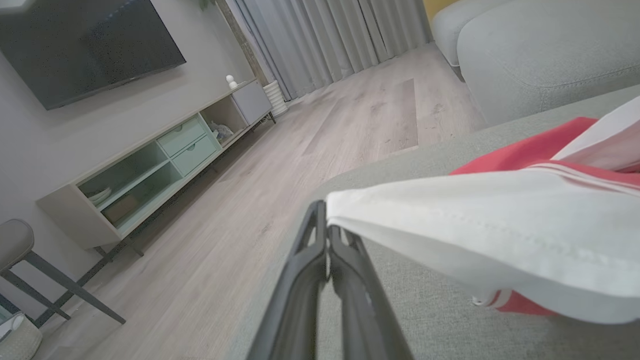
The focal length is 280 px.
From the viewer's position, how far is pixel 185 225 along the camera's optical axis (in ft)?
5.384

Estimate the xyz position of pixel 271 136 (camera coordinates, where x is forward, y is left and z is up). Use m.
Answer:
(2.582, 0.438, 0.393)

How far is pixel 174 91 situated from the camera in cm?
235.1

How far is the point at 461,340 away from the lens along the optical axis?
169 millimetres

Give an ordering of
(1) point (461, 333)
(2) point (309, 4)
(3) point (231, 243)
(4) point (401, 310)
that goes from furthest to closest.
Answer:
(2) point (309, 4), (3) point (231, 243), (4) point (401, 310), (1) point (461, 333)

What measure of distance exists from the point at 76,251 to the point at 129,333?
84.6 centimetres

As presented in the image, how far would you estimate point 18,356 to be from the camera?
1063mm

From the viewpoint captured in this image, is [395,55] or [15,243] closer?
[15,243]

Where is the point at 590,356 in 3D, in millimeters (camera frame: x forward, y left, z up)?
(133, -140, -91)

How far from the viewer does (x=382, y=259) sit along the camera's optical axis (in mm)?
256

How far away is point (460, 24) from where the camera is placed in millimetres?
1486

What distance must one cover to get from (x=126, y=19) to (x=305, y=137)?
1.539 metres

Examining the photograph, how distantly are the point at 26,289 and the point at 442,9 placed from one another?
319.7cm

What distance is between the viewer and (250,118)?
264.1 cm

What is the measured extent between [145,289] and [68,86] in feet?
4.118

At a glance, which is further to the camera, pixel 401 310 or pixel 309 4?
pixel 309 4

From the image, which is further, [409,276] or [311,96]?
[311,96]

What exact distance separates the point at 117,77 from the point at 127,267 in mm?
1248

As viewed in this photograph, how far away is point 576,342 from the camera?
140 millimetres

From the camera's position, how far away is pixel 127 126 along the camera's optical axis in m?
1.918

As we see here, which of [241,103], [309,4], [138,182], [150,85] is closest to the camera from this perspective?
[138,182]

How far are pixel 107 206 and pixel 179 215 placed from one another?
0.387 metres

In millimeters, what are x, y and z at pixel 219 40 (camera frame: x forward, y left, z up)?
(3044, 1079, 1491)
